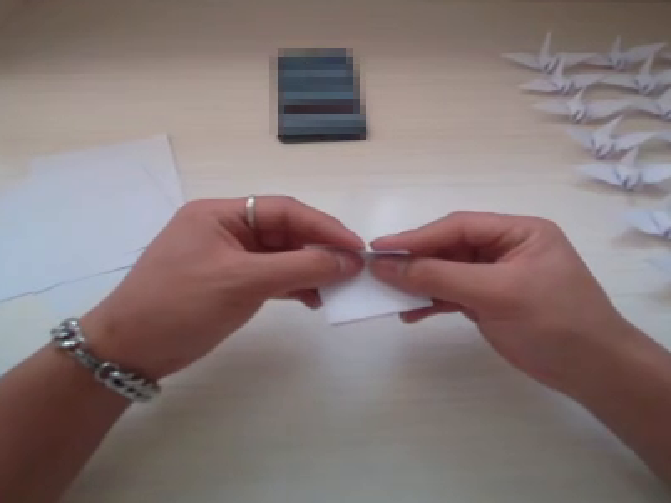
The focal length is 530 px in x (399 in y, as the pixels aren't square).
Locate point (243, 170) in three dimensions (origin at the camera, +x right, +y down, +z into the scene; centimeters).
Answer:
(-6.9, -8.0, 39.1)

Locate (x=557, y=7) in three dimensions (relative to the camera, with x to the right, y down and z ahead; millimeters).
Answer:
(276, -394, 559)

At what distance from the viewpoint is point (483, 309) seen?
24.0 centimetres

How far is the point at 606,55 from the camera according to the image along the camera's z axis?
461 mm

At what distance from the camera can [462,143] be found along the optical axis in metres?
0.401

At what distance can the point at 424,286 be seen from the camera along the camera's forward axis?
24.8 centimetres

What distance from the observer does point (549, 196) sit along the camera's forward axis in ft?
1.228

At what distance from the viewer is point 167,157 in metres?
0.400

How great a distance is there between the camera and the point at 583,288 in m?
0.238

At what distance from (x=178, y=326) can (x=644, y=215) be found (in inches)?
12.18

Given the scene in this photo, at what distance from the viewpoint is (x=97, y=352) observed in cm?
23.5

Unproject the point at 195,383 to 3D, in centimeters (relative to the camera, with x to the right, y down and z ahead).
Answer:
(-7.1, 8.4, 31.6)

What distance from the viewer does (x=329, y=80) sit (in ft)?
1.450
